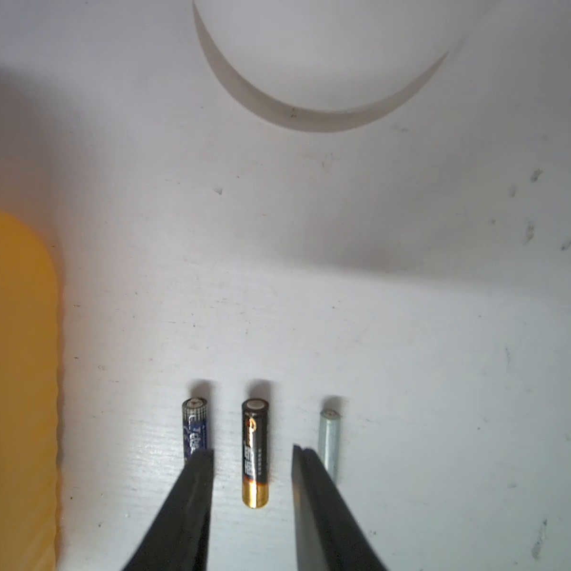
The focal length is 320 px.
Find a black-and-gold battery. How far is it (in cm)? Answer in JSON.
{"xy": [256, 405], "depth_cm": 16.2}
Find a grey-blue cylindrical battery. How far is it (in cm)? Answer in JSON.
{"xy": [196, 405], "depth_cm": 16.4}
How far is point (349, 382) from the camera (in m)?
0.166
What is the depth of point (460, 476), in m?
0.166
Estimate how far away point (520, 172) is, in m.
0.151
